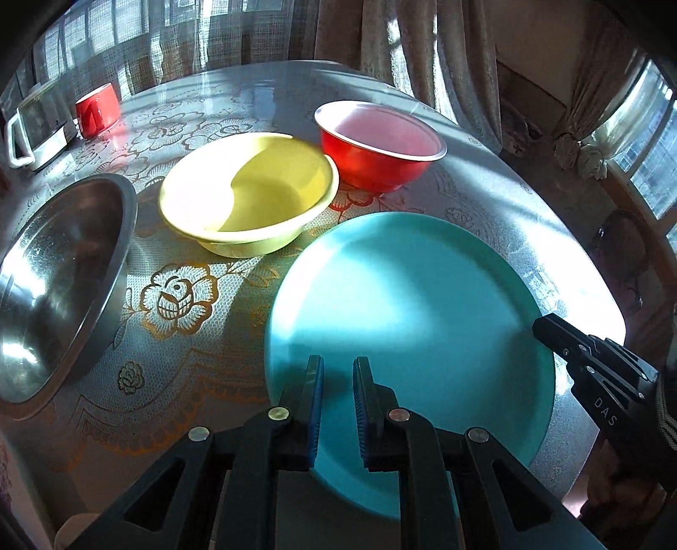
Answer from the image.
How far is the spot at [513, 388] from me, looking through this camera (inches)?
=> The camera is 5.6 inches from the spot at [513, 388].
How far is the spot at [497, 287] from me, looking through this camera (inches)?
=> The camera is 7.0 inches from the spot at [497, 287].
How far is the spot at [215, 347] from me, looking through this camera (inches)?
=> The camera is 5.2 inches from the spot at [215, 347].
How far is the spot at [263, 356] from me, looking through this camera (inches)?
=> The camera is 4.8 inches from the spot at [263, 356].
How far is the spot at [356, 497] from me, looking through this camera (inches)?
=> The camera is 3.8 inches from the spot at [356, 497].
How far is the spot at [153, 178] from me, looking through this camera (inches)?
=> The camera is 7.5 inches from the spot at [153, 178].
